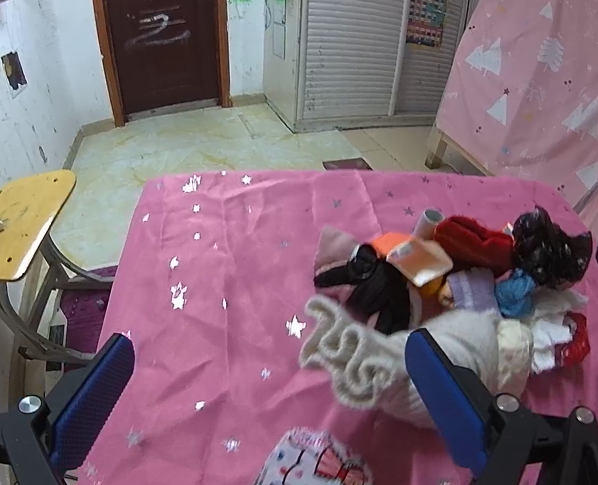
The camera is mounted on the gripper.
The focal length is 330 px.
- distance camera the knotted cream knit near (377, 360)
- 125 mm
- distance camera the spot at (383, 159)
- 1901 mm
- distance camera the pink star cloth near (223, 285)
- 238 mm
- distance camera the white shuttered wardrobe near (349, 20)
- 1616 mm
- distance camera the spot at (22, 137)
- 1046 mm
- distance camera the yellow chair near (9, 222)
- 543 mm
